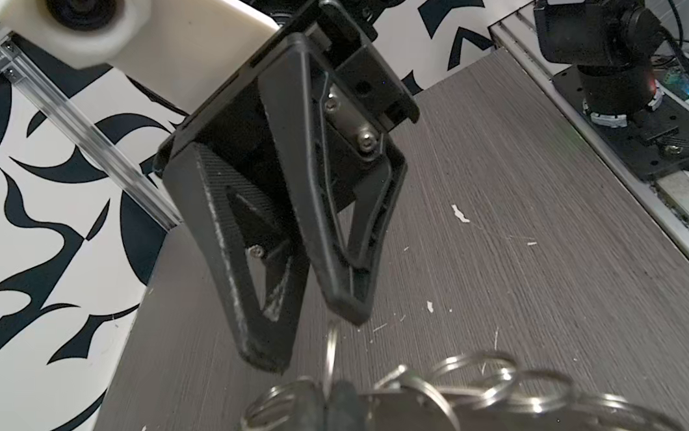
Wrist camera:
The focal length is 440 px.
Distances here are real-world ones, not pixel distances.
What's the spatial distance between pixel (443, 287) and pixel (615, 15)? No need to be exact. ~11 in
Could you check which is nearer to the camera, pixel (673, 319) or pixel (80, 171)? Pixel (673, 319)
Which is farther away in this picture, pixel (50, 370) or pixel (443, 287)? Pixel (50, 370)
what is distance of pixel (647, 116) to the camera
No need to be exact. ~17 in
Can you tell if pixel (615, 15) is closer to the camera than pixel (603, 83)? (yes/no) Yes
How much is the distance from pixel (80, 171) to pixel (50, 370)? No need to be exact. ~13 in
Any idea how far pixel (673, 319) is from pixel (603, 83)? No need to be exact. ~8 in
